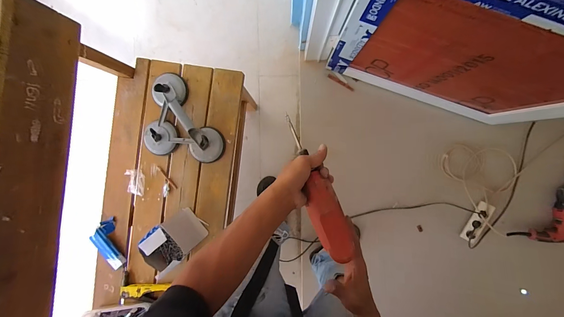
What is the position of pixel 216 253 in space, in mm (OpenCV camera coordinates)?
(-94, 137, 377)

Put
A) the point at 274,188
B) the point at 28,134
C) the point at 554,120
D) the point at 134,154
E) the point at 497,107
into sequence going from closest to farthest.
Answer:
the point at 274,188
the point at 28,134
the point at 134,154
the point at 497,107
the point at 554,120

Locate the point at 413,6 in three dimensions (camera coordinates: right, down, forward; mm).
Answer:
(303, -349, 601)

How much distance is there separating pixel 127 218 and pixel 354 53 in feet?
3.153

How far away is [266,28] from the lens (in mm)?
1242

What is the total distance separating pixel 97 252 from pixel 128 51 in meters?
0.886

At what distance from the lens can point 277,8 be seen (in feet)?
4.005

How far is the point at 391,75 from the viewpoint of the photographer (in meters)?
1.051

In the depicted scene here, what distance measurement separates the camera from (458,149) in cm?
117.1

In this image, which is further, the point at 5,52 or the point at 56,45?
the point at 56,45

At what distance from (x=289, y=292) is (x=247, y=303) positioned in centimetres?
12.8

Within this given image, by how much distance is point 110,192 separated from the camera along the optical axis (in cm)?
85.1

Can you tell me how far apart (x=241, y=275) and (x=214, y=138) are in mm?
496

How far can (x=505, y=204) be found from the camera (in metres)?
1.196

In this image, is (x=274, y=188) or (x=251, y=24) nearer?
(x=274, y=188)

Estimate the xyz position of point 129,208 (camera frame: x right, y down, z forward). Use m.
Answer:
(-0.500, 0.165, 0.857)

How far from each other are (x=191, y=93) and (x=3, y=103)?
43.4 centimetres

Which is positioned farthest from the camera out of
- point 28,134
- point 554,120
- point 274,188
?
point 554,120

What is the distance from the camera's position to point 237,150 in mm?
1015

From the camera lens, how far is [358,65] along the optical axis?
104.2 centimetres

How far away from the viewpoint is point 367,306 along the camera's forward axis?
1.516 feet

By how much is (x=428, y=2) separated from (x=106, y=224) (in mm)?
1076
